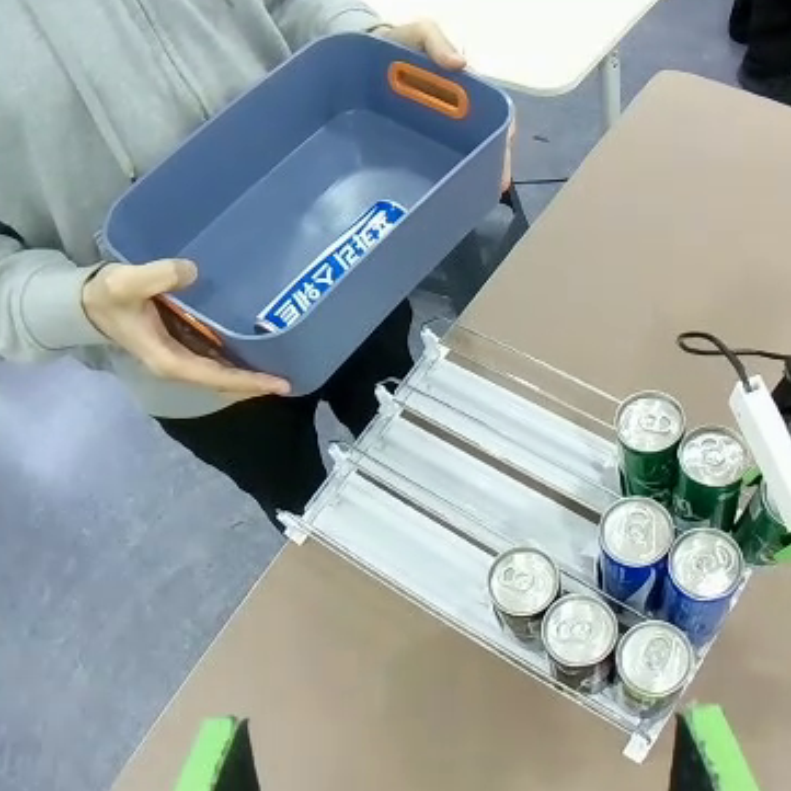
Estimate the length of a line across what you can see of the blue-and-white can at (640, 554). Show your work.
Physical size ≈ 4.6 cm
Edges: (599, 554), (667, 554)
Size in pixels = 667 − 599 = 68 px
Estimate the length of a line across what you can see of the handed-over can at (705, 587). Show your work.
Physical size ≈ 4.5 cm
Edges: (669, 573), (731, 598)
Size in pixels = √((731 − 669)² + (598 − 573)²) = 67 px
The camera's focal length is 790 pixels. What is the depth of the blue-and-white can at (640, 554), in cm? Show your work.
Distance = focal length × physical size ÷ size in pixels = 790 × 4.6 ÷ 68 = 53.4 cm
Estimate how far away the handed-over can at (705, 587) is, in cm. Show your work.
Distance = focal length × physical size ÷ size in pixels = 790 × 4.5 ÷ 67 = 53.1 cm
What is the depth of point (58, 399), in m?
2.037
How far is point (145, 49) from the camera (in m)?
0.511
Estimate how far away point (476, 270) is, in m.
1.814
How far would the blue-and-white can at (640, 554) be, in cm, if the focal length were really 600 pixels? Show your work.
Distance = focal length × physical size ÷ size in pixels = 600 × 4.6 ÷ 68 = 40.6 cm
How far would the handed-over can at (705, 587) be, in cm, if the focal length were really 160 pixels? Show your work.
Distance = focal length × physical size ÷ size in pixels = 160 × 4.5 ÷ 67 = 10.7 cm
